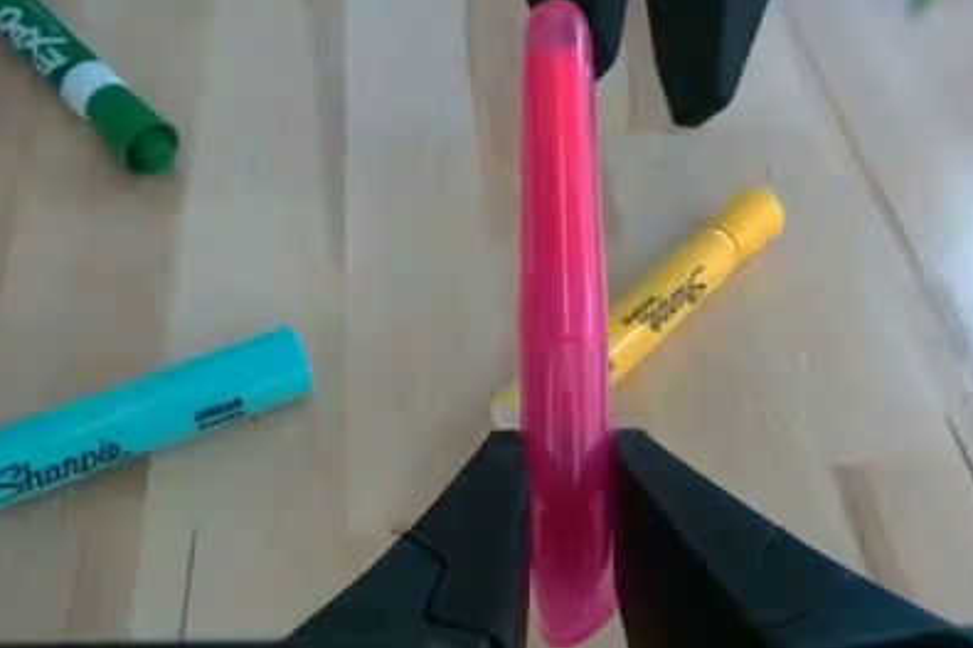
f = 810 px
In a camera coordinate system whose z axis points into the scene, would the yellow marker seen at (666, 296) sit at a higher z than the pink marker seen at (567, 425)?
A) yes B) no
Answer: A
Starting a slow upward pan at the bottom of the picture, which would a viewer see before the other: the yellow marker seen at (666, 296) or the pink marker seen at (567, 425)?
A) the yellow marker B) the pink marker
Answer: B
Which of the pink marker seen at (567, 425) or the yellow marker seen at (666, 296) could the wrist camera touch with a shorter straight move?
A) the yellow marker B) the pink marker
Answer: B
